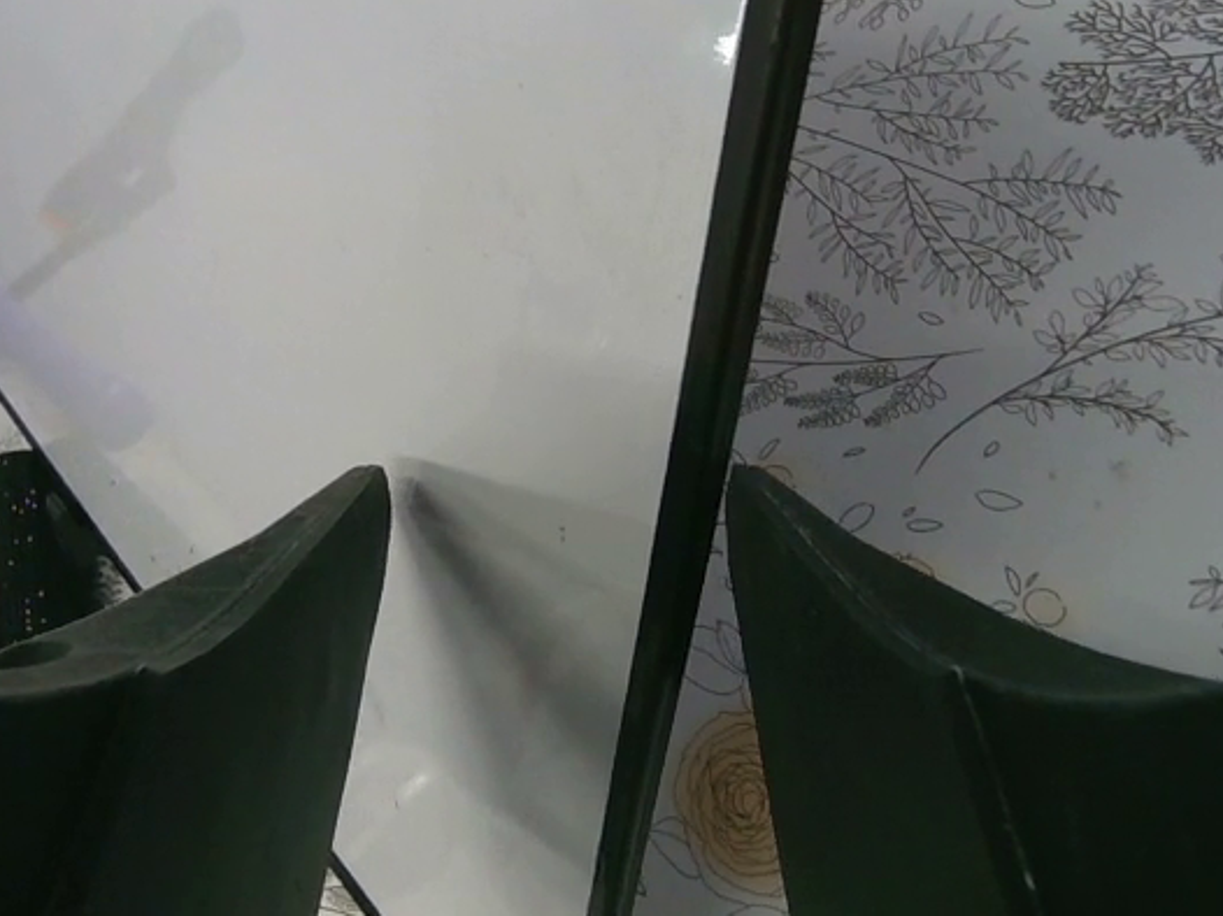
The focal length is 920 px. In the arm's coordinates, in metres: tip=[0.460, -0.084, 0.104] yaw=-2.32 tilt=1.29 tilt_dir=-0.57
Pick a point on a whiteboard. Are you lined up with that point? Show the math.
Whiteboard: at (324, 103)
Spot straight below the gripper: (557, 485)
Gap right in the image ≈ -0.014 m
Gap up in the image ≈ 0.051 m
Image right, in the arm's axes = (cos(yaw), sin(yaw)) = (cos(-2.32), sin(-2.32)) = (-0.681, -0.732)
Image up, in the arm's axes = (-sin(yaw), cos(yaw)) = (0.732, -0.681)
Move = gap right · image right + gap up · image up = -0.014 · (-0.681, -0.732) + 0.051 · (0.732, -0.681) = (0.047, -0.024) m
Target = tip + move = (0.460, -0.084) + (0.047, -0.024) = (0.507, -0.108) m
Length of the move = √(0.047² + (-0.024)²) = 0.053 m
Lined up (within 0.02 m)? 0.053 ≥ 0.02, so no
